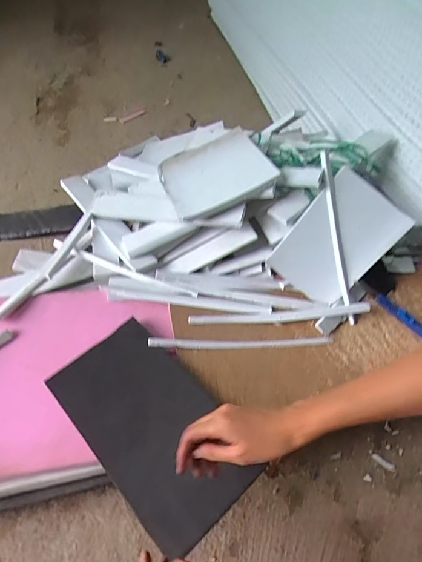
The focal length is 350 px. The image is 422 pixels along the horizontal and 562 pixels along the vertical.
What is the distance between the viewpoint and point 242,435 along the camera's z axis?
34.7 centimetres

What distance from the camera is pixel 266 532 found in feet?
1.597

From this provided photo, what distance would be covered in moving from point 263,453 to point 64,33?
1.727m

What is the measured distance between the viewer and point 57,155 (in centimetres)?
92.4

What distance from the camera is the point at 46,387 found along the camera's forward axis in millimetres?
484

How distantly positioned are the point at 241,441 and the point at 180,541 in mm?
148

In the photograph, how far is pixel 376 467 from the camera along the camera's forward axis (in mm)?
544

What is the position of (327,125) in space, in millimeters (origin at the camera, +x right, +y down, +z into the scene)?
(290, -386, 875)

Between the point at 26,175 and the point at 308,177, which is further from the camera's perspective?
the point at 26,175

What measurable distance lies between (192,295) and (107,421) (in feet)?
0.763

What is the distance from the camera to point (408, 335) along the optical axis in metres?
0.568

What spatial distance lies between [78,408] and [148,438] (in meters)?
0.103

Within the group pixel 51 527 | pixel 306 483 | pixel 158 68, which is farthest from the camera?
pixel 158 68

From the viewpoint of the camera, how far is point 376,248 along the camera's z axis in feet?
1.977

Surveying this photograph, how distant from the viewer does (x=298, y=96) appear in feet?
3.219

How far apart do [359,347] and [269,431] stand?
11.04 inches

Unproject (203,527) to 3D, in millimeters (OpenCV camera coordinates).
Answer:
(-9, 277, 395)

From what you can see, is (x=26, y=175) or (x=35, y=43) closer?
(x=26, y=175)

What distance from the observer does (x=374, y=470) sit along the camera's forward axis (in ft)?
1.778

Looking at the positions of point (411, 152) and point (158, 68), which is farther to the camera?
point (158, 68)

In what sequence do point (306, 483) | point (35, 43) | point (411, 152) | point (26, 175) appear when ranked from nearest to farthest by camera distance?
point (306, 483), point (411, 152), point (26, 175), point (35, 43)

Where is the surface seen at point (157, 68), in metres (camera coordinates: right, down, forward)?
(-0.185, -0.735, 1.225)

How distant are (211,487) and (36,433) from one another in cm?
23.1
